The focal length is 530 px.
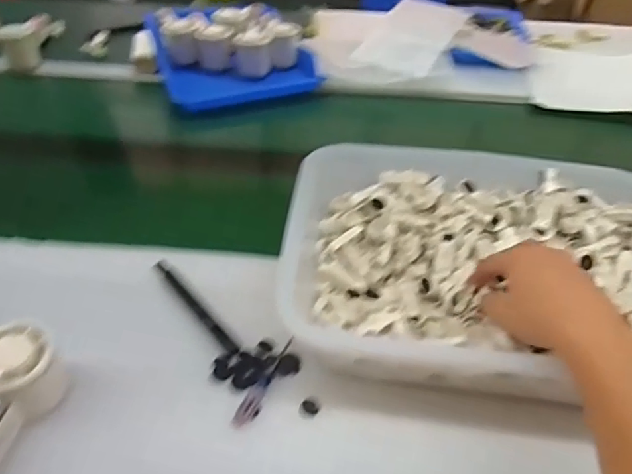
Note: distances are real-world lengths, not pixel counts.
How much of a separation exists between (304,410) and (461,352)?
0.434 ft

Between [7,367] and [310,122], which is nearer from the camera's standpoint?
[7,367]

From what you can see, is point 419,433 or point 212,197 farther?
point 212,197

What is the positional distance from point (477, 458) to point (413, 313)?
0.122 metres

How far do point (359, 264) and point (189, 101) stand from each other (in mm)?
428

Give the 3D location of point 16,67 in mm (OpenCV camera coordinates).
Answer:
(-496, -280, 844)

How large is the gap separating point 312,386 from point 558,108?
0.616 metres

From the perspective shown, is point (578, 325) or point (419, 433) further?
point (419, 433)

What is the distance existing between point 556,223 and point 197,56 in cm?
61.5

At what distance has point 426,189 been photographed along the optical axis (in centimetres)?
54.4

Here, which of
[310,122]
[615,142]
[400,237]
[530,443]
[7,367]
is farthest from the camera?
[310,122]

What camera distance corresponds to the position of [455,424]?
433 millimetres

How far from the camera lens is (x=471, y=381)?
0.427 meters

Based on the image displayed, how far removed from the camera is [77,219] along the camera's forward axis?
0.904m

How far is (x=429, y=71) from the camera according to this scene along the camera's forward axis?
0.827 metres

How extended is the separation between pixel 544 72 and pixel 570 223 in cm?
45.5

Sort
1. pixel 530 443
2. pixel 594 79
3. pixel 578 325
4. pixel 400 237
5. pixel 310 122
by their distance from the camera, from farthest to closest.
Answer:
pixel 310 122, pixel 594 79, pixel 400 237, pixel 530 443, pixel 578 325

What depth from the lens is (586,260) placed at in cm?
47.7

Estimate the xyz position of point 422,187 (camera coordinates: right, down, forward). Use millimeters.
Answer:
(107, -50, 544)

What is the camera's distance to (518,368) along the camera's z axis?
41.7 cm

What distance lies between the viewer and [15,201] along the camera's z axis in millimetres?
779

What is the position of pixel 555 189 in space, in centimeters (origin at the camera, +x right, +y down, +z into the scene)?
(23.0, -4.6, 52.2)

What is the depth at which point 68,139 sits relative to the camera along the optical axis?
0.844 metres
